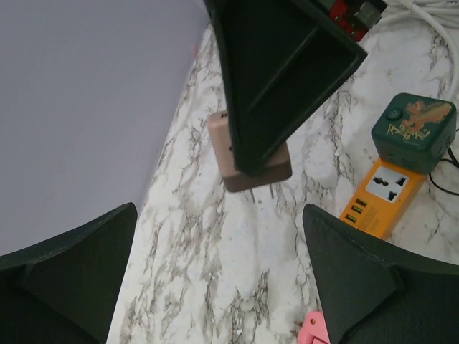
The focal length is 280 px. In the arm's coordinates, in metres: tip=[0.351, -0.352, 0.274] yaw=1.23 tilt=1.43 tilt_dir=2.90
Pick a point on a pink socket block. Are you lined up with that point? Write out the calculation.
Pink socket block: at (313, 333)
Spot straight below the gripper: (349, 279)
Offset right in the image: about -0.047 m
Offset up in the image: about -0.055 m
Image right, in the arm's axes = (cos(yaw), sin(yaw)) = (cos(1.23), sin(1.23)) = (0.334, 0.942)
Image up, in the arm's axes = (-sin(yaw), cos(yaw)) = (-0.942, 0.334)
Move = offset right * image right + offset up * image up = -0.047 * (0.334, 0.942) + (-0.055) * (-0.942, 0.334) = (0.036, -0.063) m
Goal = tip + move = (0.351, -0.352) + (0.036, -0.063) = (0.387, -0.415) m
Length of the move = sqrt(0.036^2 + (-0.063)^2) = 0.073 m
Lined up (within 0.02 m)? 0.073 >= 0.02, so no
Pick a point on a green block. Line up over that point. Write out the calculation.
Green block: at (413, 132)
Spot straight below the gripper: (349, 279)
Offset right in the image: about 0.106 m
Offset up in the image: about 0.107 m
Image right, in the arm's axes = (cos(yaw), sin(yaw)) = (cos(1.23), sin(1.23)) = (0.334, 0.942)
Image up, in the arm's axes = (-sin(yaw), cos(yaw)) = (-0.942, 0.334)
Move = offset right * image right + offset up * image up = 0.106 * (0.334, 0.942) + 0.107 * (-0.942, 0.334) = (-0.065, 0.136) m
Goal = tip + move = (0.351, -0.352) + (-0.065, 0.136) = (0.286, -0.216) m
Length of the move = sqrt((-0.065)^2 + 0.136^2) = 0.151 m
Lined up before moving (within 0.02 m)? 0.151 >= 0.02, so no
